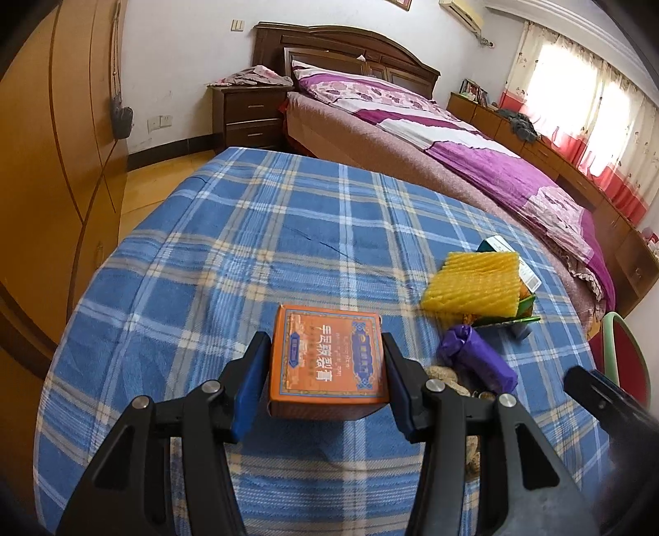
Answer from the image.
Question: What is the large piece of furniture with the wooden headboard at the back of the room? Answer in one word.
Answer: Bed

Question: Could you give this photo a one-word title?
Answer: Bedroom

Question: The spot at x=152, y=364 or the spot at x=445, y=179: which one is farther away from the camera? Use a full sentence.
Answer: Comparing how far the spot at x=152, y=364 and the spot at x=445, y=179 are from the camera, the farther is the spot at x=445, y=179.

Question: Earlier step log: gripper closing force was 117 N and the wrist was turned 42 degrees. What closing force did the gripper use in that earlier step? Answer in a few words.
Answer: 117 N

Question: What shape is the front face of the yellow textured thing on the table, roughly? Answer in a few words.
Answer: Roughly rectangular

